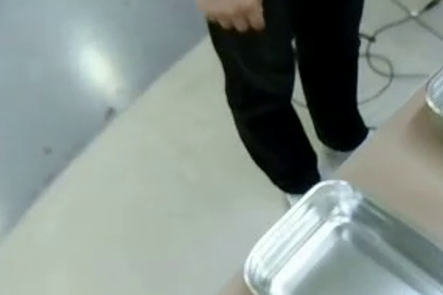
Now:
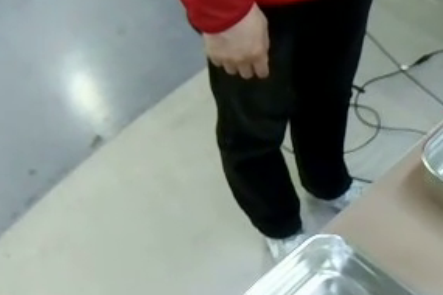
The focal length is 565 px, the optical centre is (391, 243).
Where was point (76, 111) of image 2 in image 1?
[87, 85]
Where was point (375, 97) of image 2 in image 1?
[386, 45]
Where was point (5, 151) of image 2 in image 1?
[19, 132]
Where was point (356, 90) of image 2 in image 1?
[366, 39]
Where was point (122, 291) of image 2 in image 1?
[145, 258]
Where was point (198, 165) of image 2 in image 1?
[212, 127]
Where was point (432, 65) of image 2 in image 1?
out of view
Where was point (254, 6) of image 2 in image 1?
out of view
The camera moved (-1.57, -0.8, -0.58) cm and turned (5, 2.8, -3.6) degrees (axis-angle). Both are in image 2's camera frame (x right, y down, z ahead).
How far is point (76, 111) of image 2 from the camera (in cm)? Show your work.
Match in image 1: (87, 85)
Lens distortion: too large to triangulate
Depth by eye ≈ 176.7 cm
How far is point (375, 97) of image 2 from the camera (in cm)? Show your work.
Match in image 1: (386, 45)
Lens distortion: too large to triangulate
Depth by eye ≈ 185.9 cm
